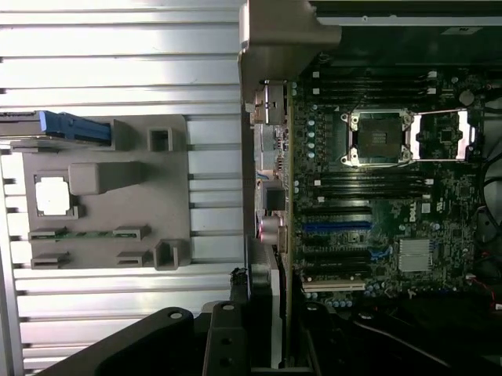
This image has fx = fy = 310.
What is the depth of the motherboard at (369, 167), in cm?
41.2
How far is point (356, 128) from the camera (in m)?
0.40
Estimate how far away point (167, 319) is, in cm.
9.6
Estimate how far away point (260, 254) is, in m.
0.14
